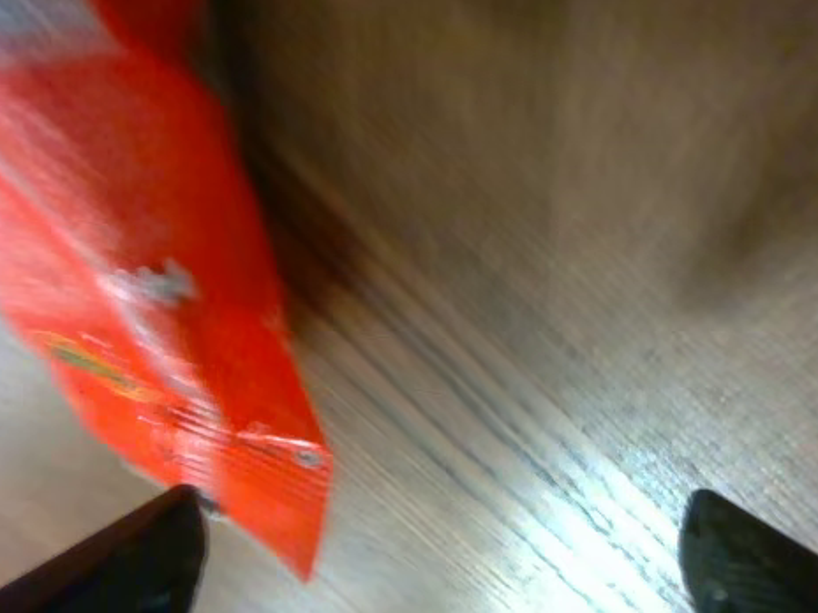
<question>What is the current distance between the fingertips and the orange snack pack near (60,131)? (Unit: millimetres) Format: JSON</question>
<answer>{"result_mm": 86}</answer>
